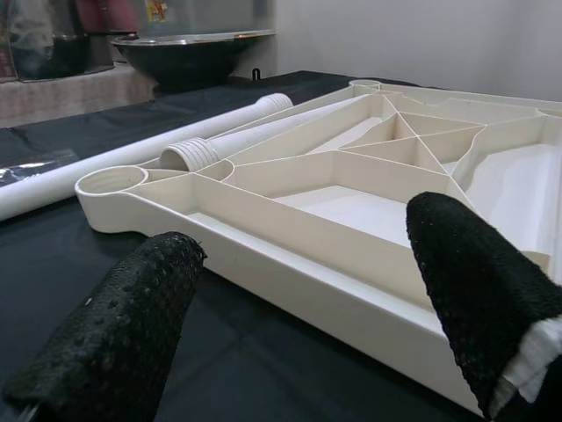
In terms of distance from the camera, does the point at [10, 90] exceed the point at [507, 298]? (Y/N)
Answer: Y
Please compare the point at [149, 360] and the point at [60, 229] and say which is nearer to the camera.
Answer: point at [149, 360]
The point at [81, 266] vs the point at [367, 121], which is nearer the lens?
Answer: point at [81, 266]
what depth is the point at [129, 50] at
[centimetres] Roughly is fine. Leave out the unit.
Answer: 85
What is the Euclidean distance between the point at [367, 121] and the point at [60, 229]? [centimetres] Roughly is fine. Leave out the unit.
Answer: 38
